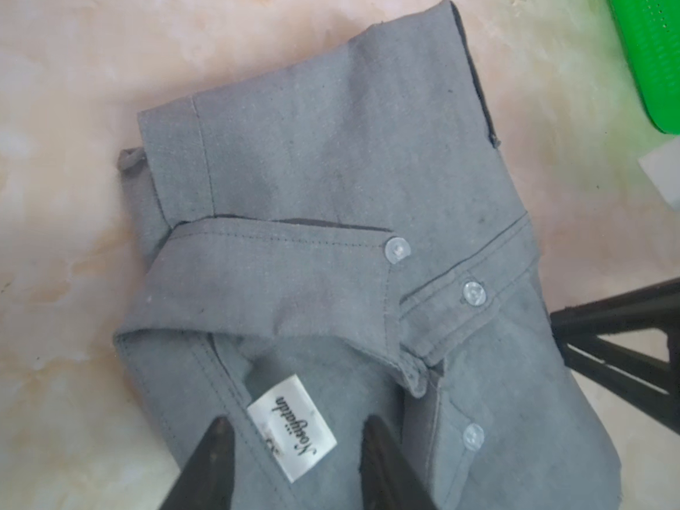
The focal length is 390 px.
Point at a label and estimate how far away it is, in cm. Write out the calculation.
Location: (291, 426)
Edges: (269, 389), (315, 464)
Apparent size = √((315 − 269)² + (464 − 389)²) = 88 px
Actual size ≈ 3.4 cm
Distance = focal length × actual size ÷ apparent size = 390 × 3.4 ÷ 88 = 15.1 cm
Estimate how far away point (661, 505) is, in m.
0.293
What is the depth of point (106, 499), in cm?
15.3
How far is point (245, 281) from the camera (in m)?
0.155
